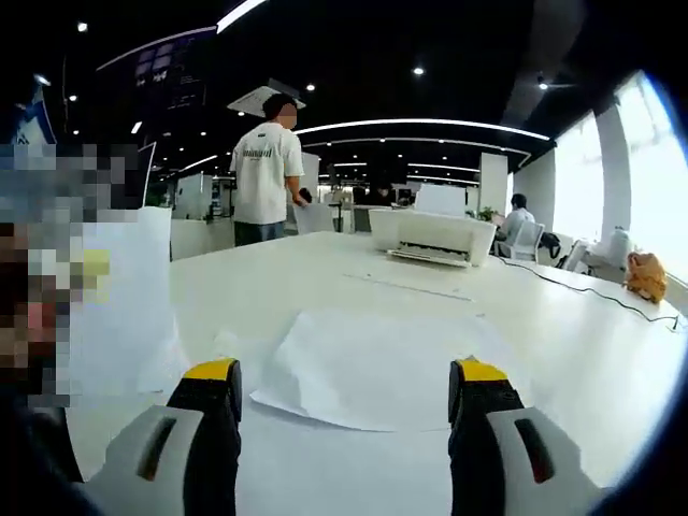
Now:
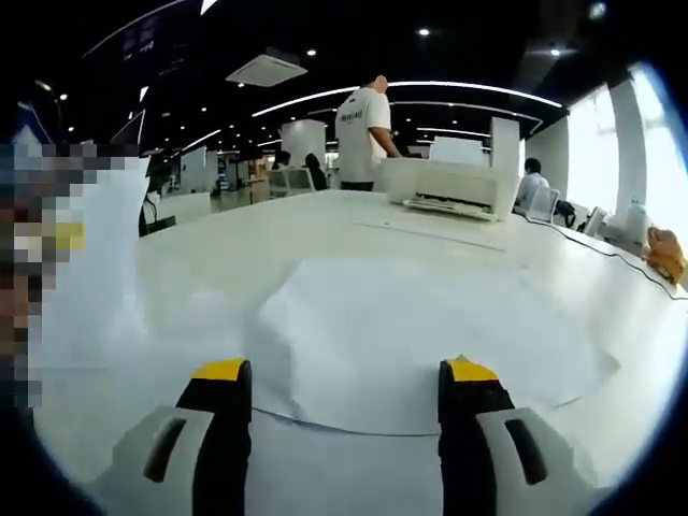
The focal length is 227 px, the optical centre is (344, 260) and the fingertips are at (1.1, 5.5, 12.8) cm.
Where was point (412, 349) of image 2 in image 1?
[393, 385]
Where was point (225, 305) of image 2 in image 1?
[246, 347]
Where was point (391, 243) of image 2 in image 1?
[374, 296]
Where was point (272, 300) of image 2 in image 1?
[283, 346]
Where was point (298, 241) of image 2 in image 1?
[298, 291]
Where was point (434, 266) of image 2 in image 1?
[408, 317]
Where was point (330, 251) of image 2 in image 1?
[324, 303]
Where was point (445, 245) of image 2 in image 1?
[420, 297]
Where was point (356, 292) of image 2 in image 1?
[345, 341]
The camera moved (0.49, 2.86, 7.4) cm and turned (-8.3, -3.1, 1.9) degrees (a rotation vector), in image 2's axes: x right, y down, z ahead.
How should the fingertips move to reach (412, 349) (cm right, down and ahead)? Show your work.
Match in image 1: (393, 385)
Lens distortion: too large to triangulate
Depth by eye ≈ 13.5 cm
Right of the camera ≈ 4.4 cm
Down from the camera ≈ 5.7 cm
From the fingertips = (right, down, depth) - fingertips = (4.4, 5.7, 13.5) - (1.1, 5.5, 12.8) = (3.3, 0.2, 0.7) cm
Between the fingers? maybe
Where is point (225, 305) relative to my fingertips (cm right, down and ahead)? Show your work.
Match in image 1: (246, 347)
Lens distortion: noticeable, but triangulation still works here
Corrected for the turn = (246, 347) rotated by (8.3, 3.1, -1.9) degrees = (266, 312)
Disparity in x = 266 - 225 = 41 px
Pixels from centre = 266 - 344 = -78 px
Depth = (focal length · move right - pixels from centre · move ahead) / disparity = (227 · 0.49 - (-78) · 7.4) / 41 = (111.23 - (-577.2)) / 41 = 688.43 / 41 = 16.8 cm
Right of the camera ≈ -9.9 cm
Down from the camera ≈ 3.7 cm
From the fingertips = (right, down, depth) - fingertips = (-9.9, 3.7, 16.8) - (1.1, 5.5, 12.8) = (-11.0, -1.8, 4.0) cm
Between the fingers? no
